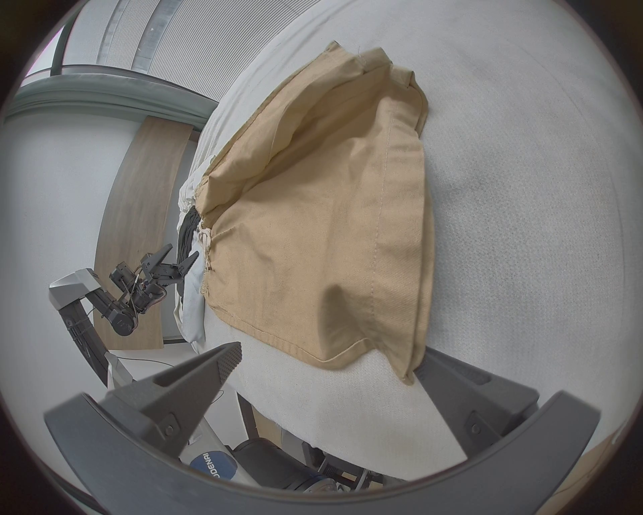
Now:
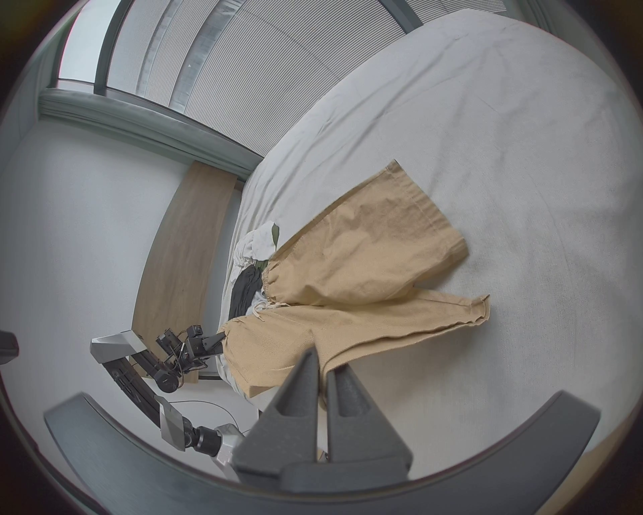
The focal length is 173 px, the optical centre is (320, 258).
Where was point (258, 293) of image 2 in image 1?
[196, 231]
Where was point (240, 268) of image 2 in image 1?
[184, 212]
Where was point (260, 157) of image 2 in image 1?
[217, 102]
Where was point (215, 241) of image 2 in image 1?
[170, 196]
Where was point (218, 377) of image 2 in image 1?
[184, 340]
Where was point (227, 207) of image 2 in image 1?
[182, 158]
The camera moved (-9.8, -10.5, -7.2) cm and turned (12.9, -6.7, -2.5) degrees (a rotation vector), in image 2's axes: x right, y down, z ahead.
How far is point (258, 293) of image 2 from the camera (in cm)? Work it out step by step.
Same point in image 1: (196, 231)
Lens distortion: too large to triangulate
Estimated depth ≈ 55.1 cm
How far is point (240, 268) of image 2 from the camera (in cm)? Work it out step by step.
Same point in image 1: (184, 212)
Lens distortion: too large to triangulate
Estimated depth ≈ 69.8 cm
